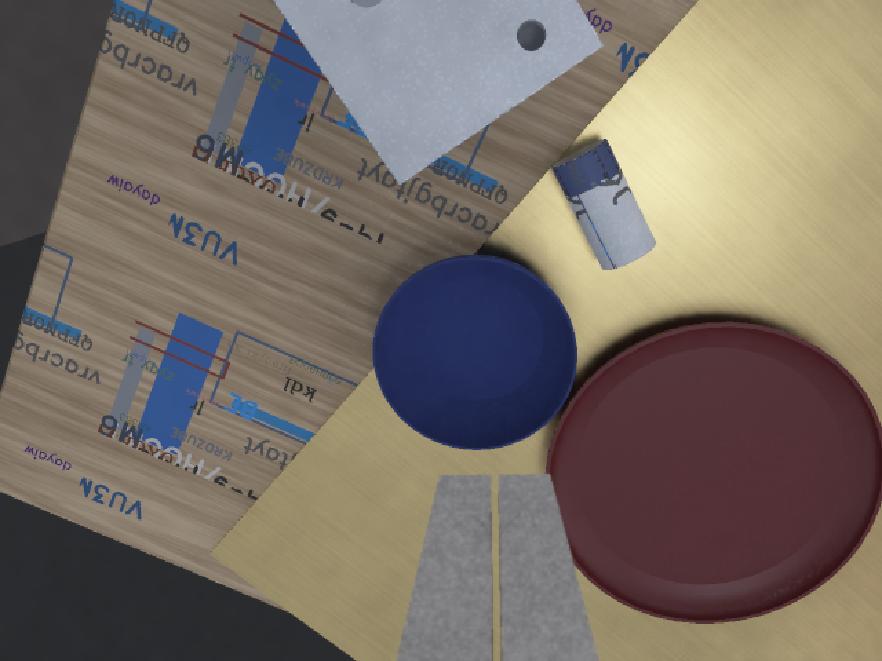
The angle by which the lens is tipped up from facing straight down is 19 degrees.
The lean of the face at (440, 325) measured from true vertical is 90 degrees.
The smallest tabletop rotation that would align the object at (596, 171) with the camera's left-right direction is 61 degrees.
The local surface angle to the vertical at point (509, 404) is 49 degrees.
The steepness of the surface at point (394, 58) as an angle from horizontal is 0 degrees.
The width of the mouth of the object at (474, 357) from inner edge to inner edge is 8.8 centimeters.
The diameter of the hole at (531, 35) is 1.0 centimeters.
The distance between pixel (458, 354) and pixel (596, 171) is 10.8 centimeters.
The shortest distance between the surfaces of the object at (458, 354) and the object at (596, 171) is 2.3 centimeters.
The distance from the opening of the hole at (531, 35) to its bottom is 1.8 centimeters.
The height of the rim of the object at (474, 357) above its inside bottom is 2.4 centimeters.
